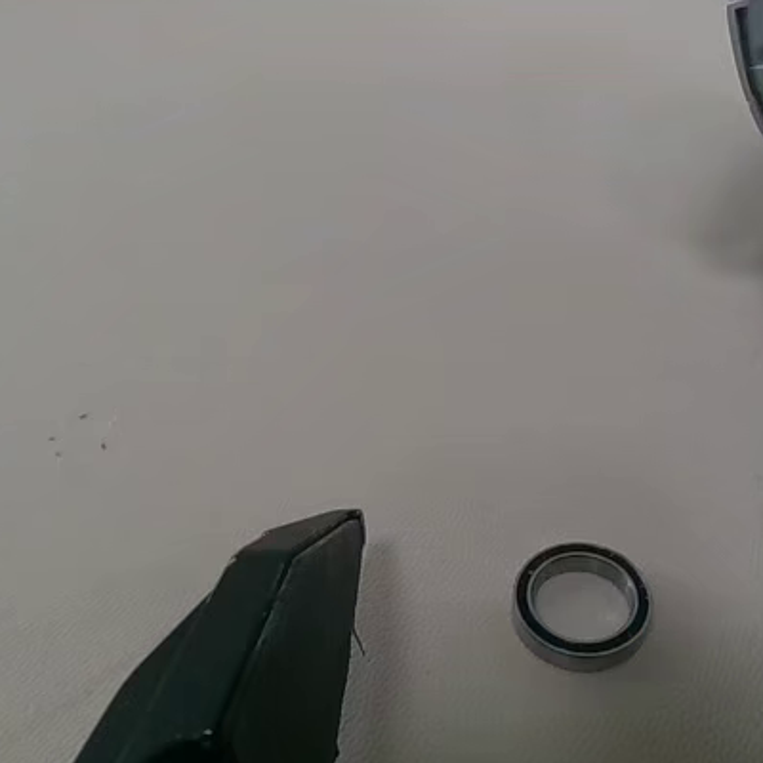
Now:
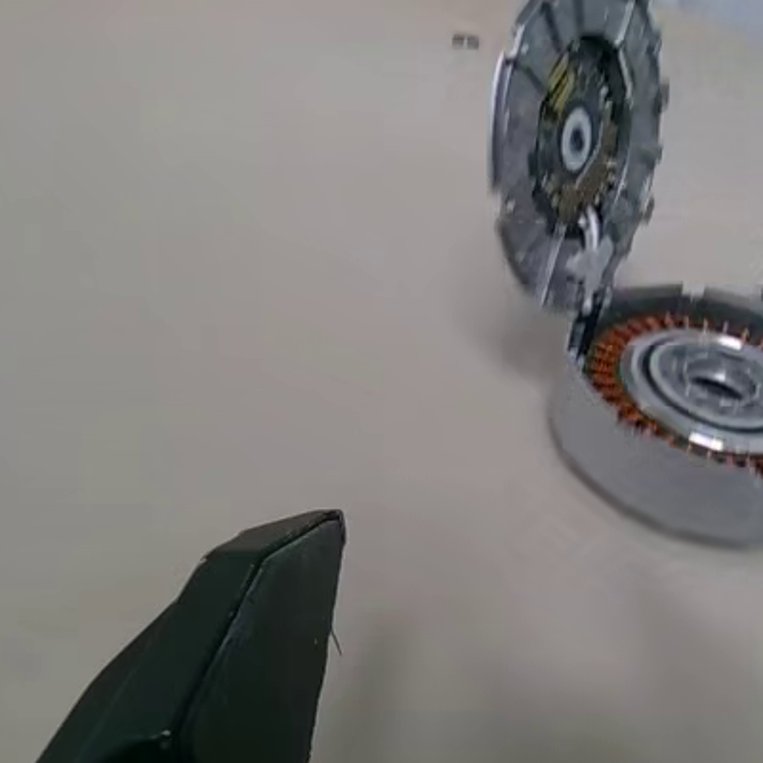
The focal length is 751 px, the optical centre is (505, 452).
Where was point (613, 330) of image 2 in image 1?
out of view
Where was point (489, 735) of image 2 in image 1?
out of view
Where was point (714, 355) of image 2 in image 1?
out of view
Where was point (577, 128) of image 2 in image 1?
out of view
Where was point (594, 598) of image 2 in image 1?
out of view
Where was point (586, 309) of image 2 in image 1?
out of view
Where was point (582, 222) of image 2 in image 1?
out of view
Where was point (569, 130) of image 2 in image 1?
out of view
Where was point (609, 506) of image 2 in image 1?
out of view
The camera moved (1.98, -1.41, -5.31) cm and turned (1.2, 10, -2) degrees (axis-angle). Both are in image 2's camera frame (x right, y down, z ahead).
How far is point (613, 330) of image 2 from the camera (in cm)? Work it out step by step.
In image 1: out of view, so can't triangulate
Depth by eye ≈ 22.8 cm
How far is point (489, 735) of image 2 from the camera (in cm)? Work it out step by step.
In image 1: out of view, so can't triangulate
Depth by eye ≈ 14.9 cm
